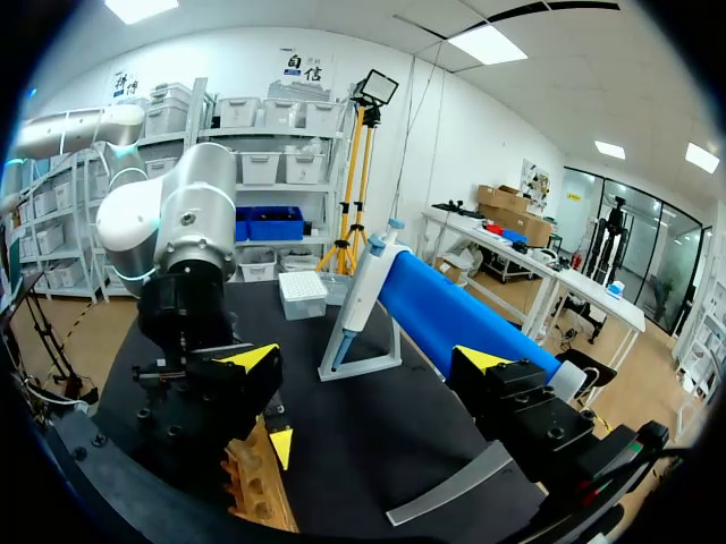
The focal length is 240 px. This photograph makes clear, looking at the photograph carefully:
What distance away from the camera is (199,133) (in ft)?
3.88

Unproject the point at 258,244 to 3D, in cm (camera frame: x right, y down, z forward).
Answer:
(-81.9, -15.6, 165.0)

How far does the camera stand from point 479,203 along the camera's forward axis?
3.12 meters

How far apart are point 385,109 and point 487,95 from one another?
175.4cm

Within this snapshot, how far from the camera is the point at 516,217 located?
2583 millimetres

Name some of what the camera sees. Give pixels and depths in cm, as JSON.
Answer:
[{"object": "pipette", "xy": [365, 283], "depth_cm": 27.2}]

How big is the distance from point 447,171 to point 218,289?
10.002 ft

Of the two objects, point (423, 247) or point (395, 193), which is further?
point (423, 247)

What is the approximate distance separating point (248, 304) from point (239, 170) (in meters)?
1.38

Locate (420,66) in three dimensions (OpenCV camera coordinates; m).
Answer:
(0.606, -2.307, 2.012)

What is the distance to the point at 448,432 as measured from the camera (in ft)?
1.00

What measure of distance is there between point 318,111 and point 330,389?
1.76m

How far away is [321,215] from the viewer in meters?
2.33

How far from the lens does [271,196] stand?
2078 mm

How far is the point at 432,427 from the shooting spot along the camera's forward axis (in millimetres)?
316

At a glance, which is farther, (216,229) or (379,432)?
(379,432)

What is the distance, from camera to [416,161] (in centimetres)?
251.7

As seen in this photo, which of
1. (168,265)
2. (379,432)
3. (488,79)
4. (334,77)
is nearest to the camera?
(168,265)
